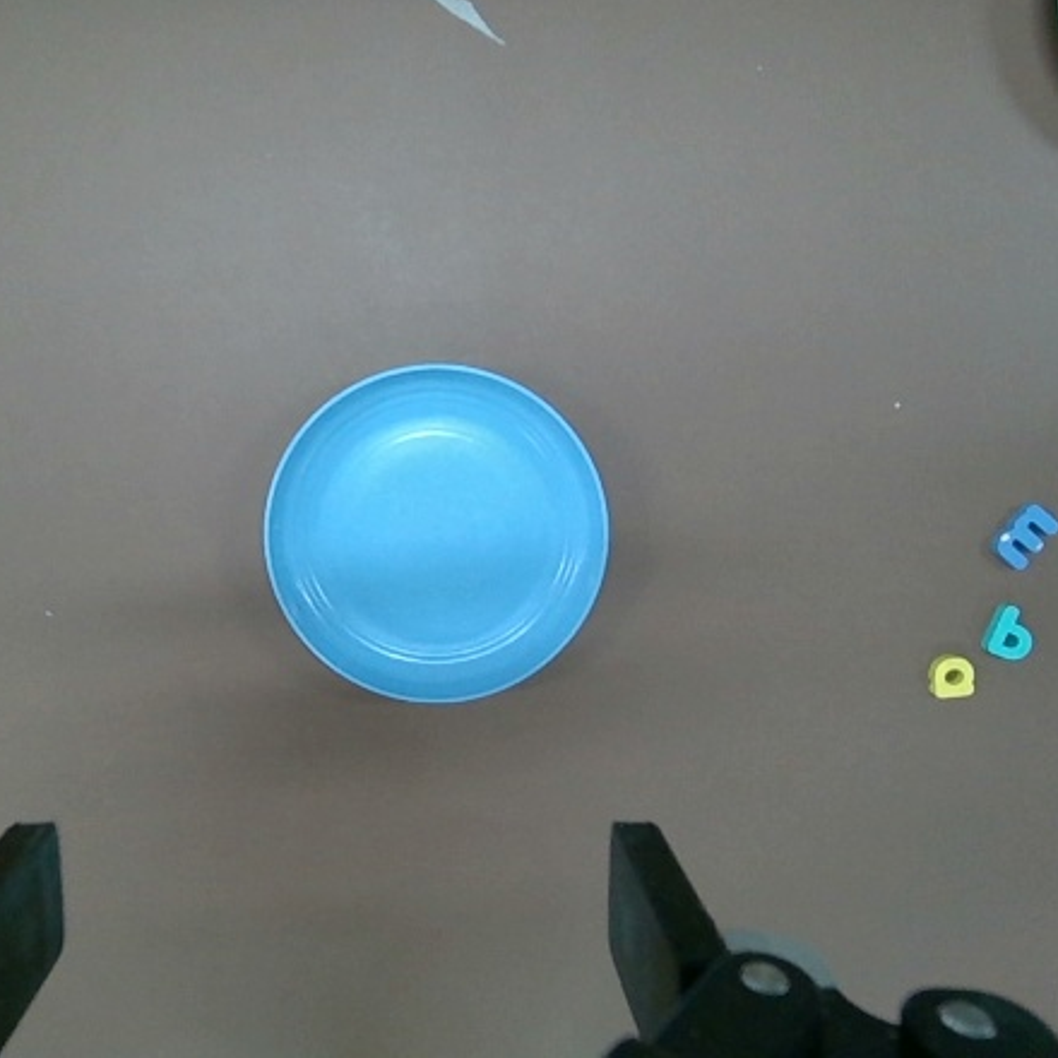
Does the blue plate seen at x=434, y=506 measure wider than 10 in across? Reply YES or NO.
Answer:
NO
